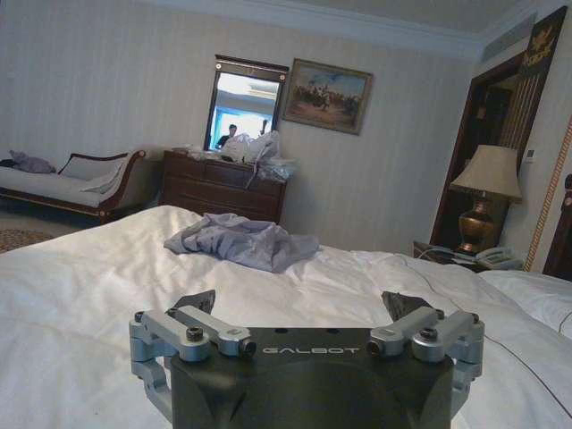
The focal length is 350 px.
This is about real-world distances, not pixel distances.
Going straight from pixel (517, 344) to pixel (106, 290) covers 0.91 metres.
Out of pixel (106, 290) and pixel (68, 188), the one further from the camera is pixel (68, 188).
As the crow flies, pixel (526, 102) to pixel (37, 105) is 4.56 metres.
